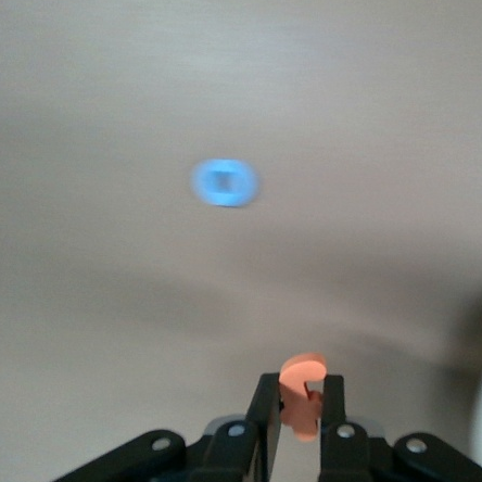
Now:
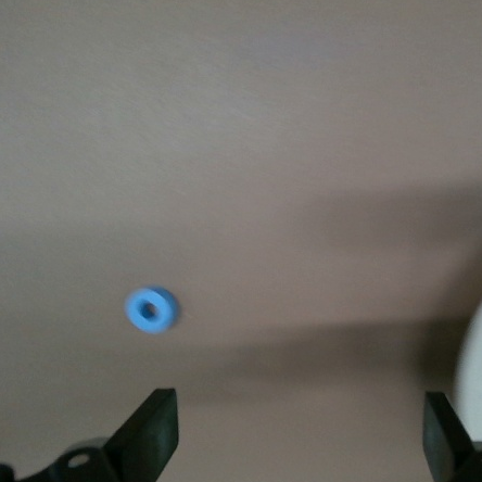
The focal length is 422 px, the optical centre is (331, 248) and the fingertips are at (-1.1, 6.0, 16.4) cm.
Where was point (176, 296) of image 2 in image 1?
[256, 180]
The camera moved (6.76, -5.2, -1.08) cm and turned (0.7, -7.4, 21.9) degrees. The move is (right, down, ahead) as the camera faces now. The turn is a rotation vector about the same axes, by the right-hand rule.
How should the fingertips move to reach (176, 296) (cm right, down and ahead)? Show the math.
In image 1: (256, 180)
Lens distortion: small
Without the rotation = (256, 180) rotated by (-0.7, 7.4, -21.9) degrees = (292, 208)
Disparity in x = 292 - 176 = 116 px
Pixels from centre = 292 - 331 = -39 px
Depth = (focal length * move right - pixels from centre * move ahead) / disparity = (422 * 6.76 - (-39) * (-1.08)) / 116 = (2852.72 - 42.12) / 116 = 2810.6 / 116 = 24.2 cm
Right of the camera = (x - centre x) * depth / focal length = (176 - 331) * 24.2 / 422 = -8.9 cm
Down from the camera = (y - centre y) * depth / focal length = (296 - 248) * 24.2 / 422 = 2.8 cm
Offset = (right, down, depth) - fingertips = (-8.9, 2.8, 24.2) - (-1.1, 6.0, 16.4) = (-7.8, -3.2, 7.8) cm
Between the fingers? no
